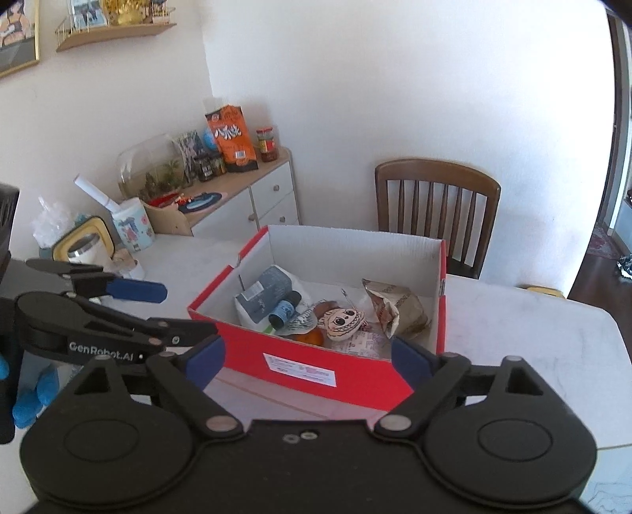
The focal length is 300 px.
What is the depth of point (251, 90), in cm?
102.3
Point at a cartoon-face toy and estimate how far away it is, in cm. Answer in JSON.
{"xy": [341, 324], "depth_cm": 32.8}
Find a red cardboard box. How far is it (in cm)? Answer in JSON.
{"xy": [328, 257], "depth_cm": 45.6}
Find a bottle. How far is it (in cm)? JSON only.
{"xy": [284, 311], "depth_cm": 40.0}
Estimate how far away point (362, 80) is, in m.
0.85
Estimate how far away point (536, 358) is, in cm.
30.3
